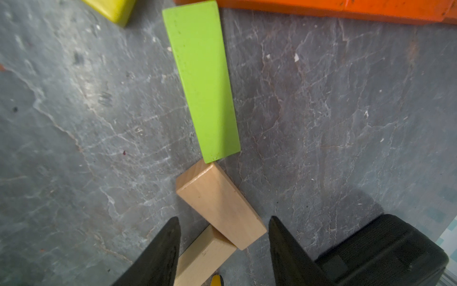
- delta to the lime block at (202, 79) (gripper frame): Left 0.012 metres / up 0.076 metres / forward 0.023 metres.
- gripper advance to level with the tan block at (219, 206): 0.021 metres.
- side offset the tan block at (219, 206): Left 0.004 metres.
